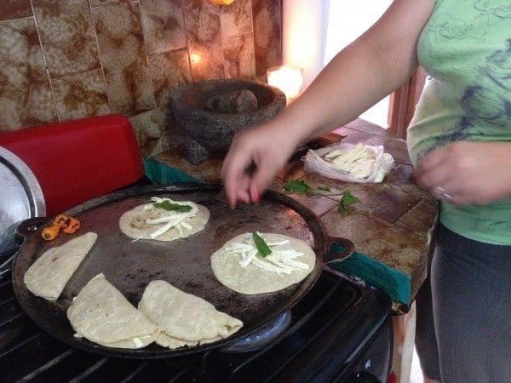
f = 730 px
**Question:** How long would a straight line from the tortilla on griddle at [184, 317] to the lit candle at [286, 80] be?
**Answer:** Around 0.84 m.

**Question:** Quick sanity check: the round metal griddle at [174, 260] more than 0.5 m out from the camera? (Y/N)
**Answer:** Y.

**Question:** Measure the stone mortar at [218, 123] to the round metal griddle at [174, 260], straight line.
**Answer:** Around 0.33 m.

**Question:** the shredded cheese on tortilla at [271, 260] vs the spot at pixel [193, 170], which is further away
**Answer:** The spot at pixel [193, 170].

**Question:** The shredded cheese on tortilla at [271, 260] to the spot at pixel [76, 1], how far?
**Answer:** Around 0.62 m.

**Question:** Give the 3D distance separating the spot at pixel [193, 170] and the spot at pixel [255, 60].
**Answer:** Around 0.41 m.

**Question:** Compute the depth of the tortilla on griddle at [184, 317] in camera coordinates.
**Answer:** Around 1.04 m.

